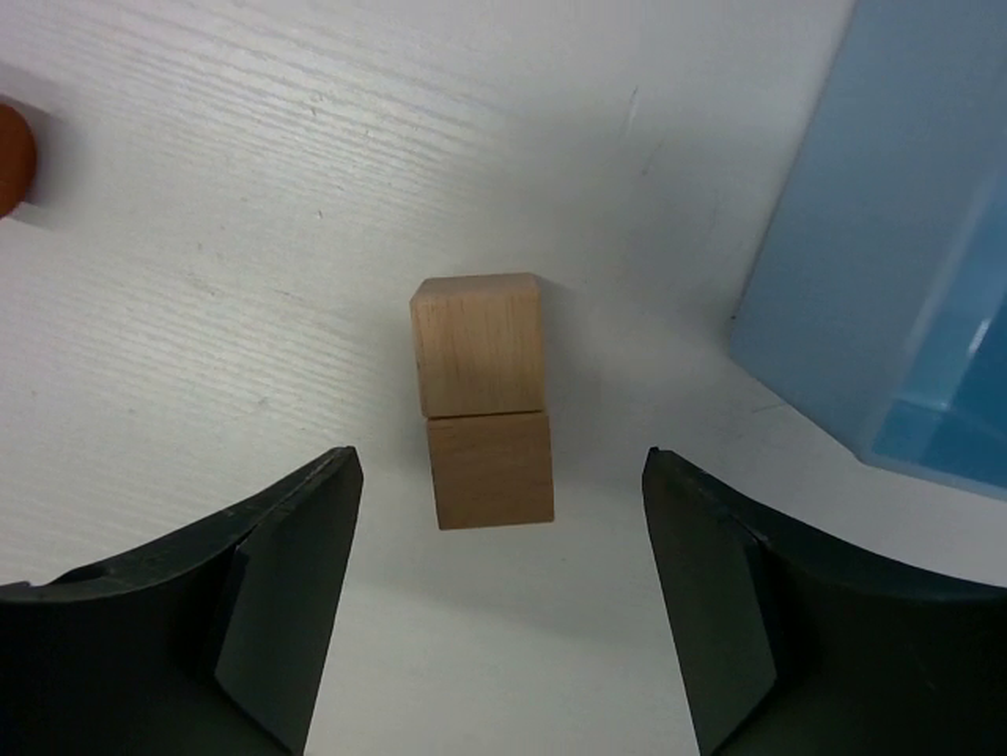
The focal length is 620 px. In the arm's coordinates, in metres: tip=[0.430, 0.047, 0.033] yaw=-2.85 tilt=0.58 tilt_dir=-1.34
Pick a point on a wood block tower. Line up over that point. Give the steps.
Wood block tower: pixel (480, 394)
Going straight down, the gripper lands at: (498, 461)
Error right in the image ≈ -0.003 m
Error up in the image ≈ 0.017 m
Image right, in the arm's axes = (cos(yaw), sin(yaw)) = (cos(-2.85), sin(-2.85)) = (-0.958, -0.287)
Image up, in the arm's axes = (-sin(yaw), cos(yaw)) = (0.287, -0.958)
Move = error right · image right + error up · image up = -0.003 · (-0.958, -0.287) + 0.017 · (0.287, -0.958) = (0.008, -0.015) m
Goal = tip + move = (0.430, 0.047) + (0.008, -0.015) = (0.438, 0.032) m
Length of the move = √(0.008² + (-0.015)²) = 0.017 m
Lined up before the move (within 0.02 m)? 0.017 < 0.02, so yes
